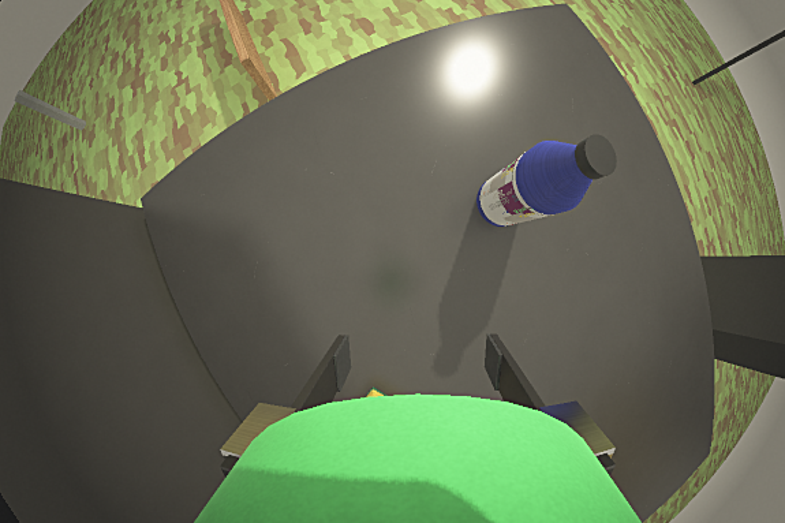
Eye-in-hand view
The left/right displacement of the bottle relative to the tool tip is four inches right.
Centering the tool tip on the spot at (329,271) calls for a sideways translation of four inches left.
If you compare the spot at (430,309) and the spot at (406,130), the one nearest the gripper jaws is the spot at (430,309).
